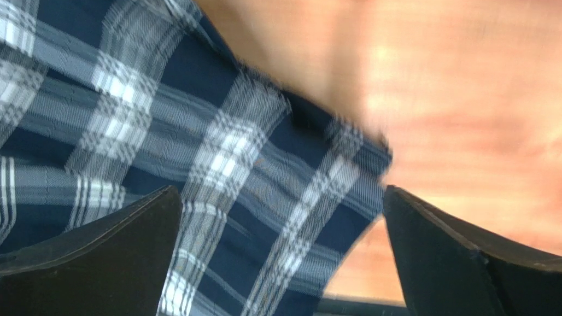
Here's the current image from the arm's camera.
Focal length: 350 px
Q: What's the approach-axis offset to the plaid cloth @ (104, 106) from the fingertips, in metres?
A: 0.100
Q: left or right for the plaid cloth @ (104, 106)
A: left
